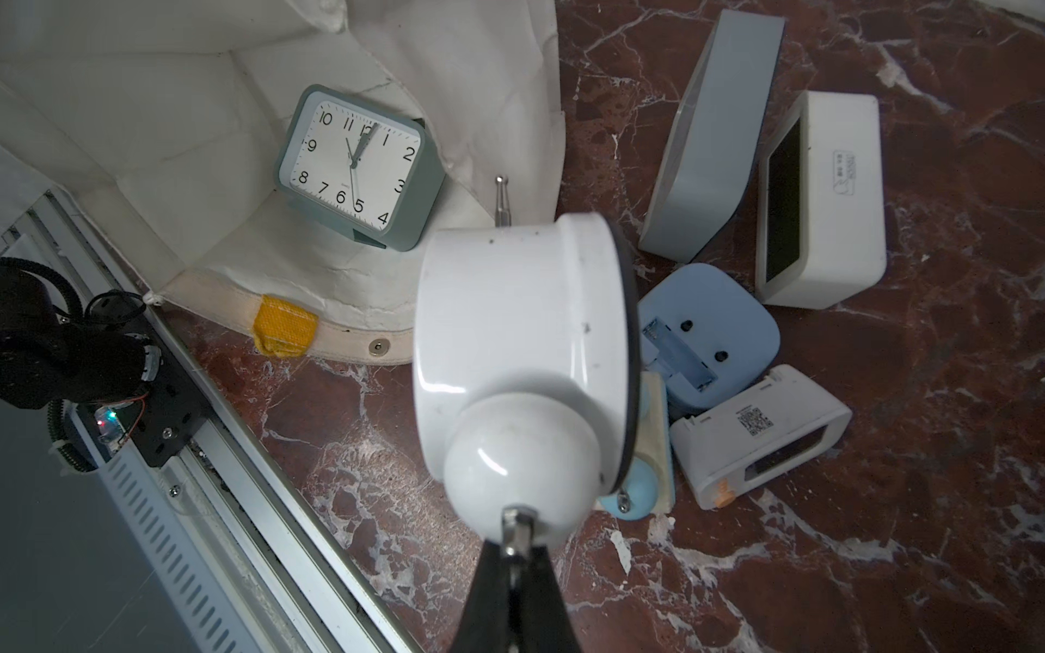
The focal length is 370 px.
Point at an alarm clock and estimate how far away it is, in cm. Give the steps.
Pixel: (361, 173)
Endpoints: (285, 142), (434, 199)
Apparent size = √((434 − 285)² + (199 − 142)²) = 160 px
True size ≈ 13.2 cm
Depth = focal length × true size ÷ apparent size = 370 × 13.2 ÷ 160 = 30.5 cm
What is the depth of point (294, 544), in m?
0.31
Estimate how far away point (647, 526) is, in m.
0.27
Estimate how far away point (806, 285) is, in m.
0.25
